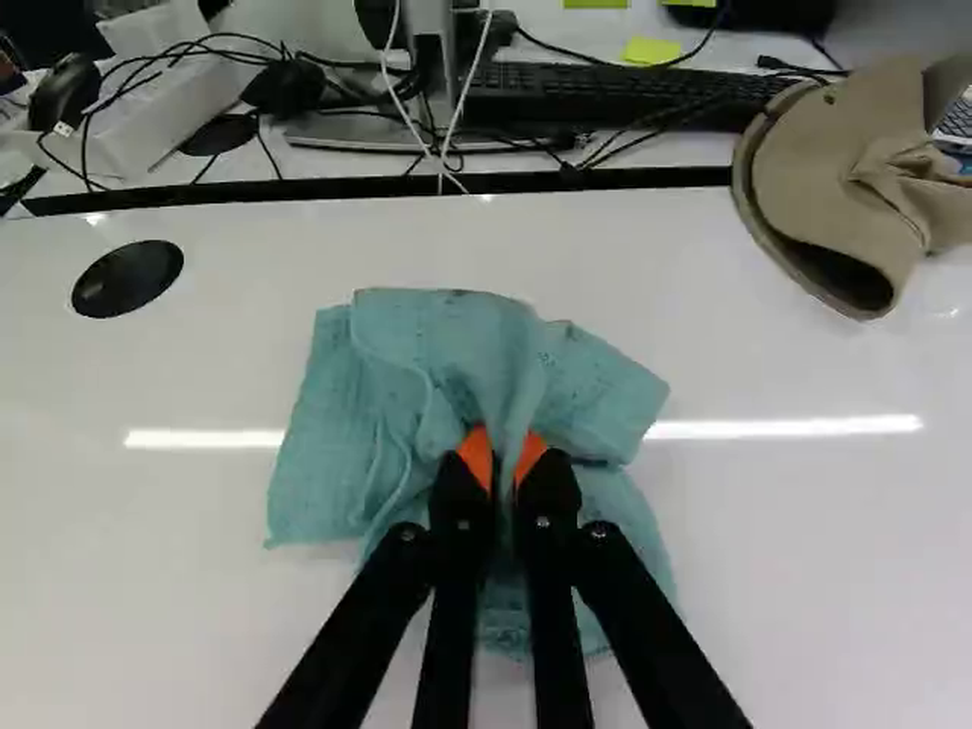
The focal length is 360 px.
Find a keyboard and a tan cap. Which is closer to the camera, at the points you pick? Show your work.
Keyboard: at (511, 94), depth ≈ 37.4 cm
Tan cap: at (845, 190), depth ≈ 32.2 cm
Comparison: 32.2 < 37.4
Closer to the camera: tan cap
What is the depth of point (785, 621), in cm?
17.5
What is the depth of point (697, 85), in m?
0.401
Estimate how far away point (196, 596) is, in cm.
17.8
